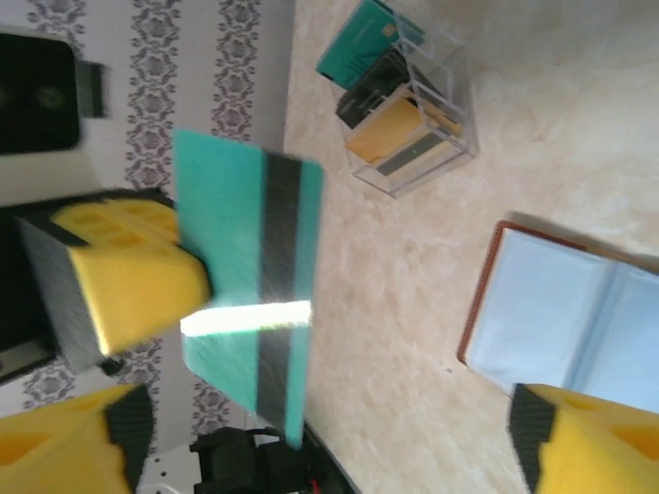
From where the picture was taken, the spot at pixel x=351, y=141 is about 350mm away.
Measured from the camera, the closer of the spot at pixel x=637, y=294 and the spot at pixel x=76, y=93 is the spot at pixel x=76, y=93.
The spot at pixel x=394, y=23 has a depth from the camera of 297mm.
The estimated depth of the spot at pixel x=58, y=49 from the camera is 149mm.
Depth-wise, of the spot at pixel x=222, y=273 and the spot at pixel x=504, y=251, the nearer is the spot at pixel x=222, y=273.
The spot at pixel x=222, y=273 and the spot at pixel x=351, y=141 are 256mm apart.
The spot at pixel x=637, y=294 lies at a distance from the spot at pixel x=58, y=49 of about 267mm.
